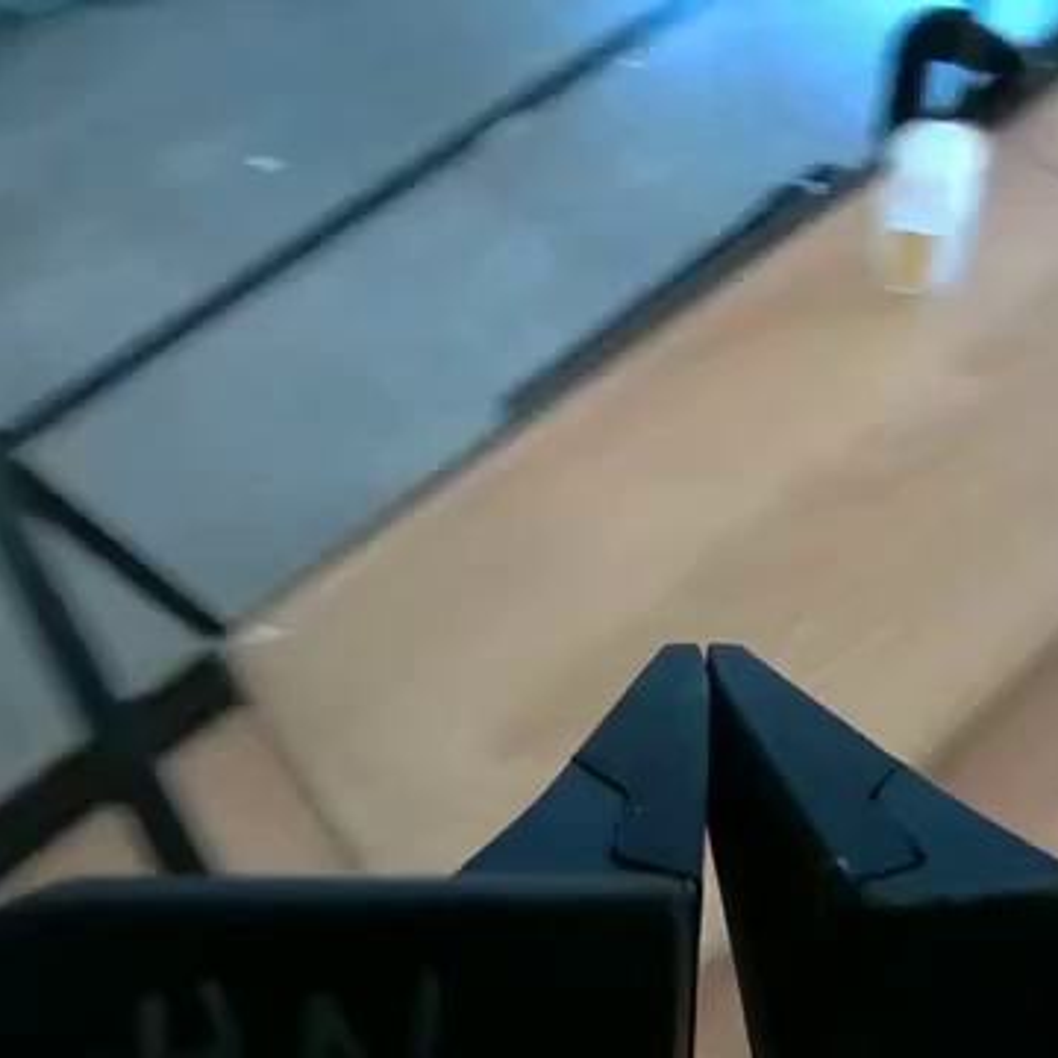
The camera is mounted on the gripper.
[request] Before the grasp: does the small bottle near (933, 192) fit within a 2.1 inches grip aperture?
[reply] Yep.
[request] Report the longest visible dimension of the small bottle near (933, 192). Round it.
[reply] 3 inches.
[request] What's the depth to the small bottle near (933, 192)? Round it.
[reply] 14 inches.
